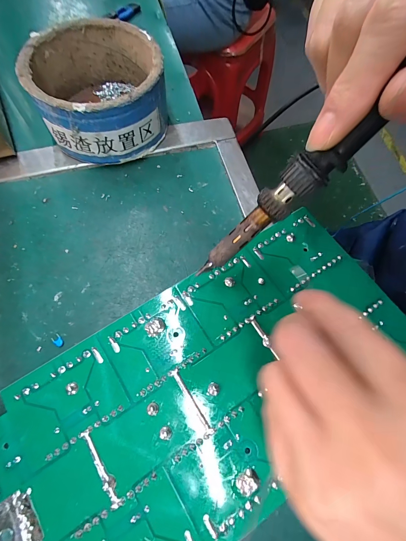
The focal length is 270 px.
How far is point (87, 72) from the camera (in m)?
0.233
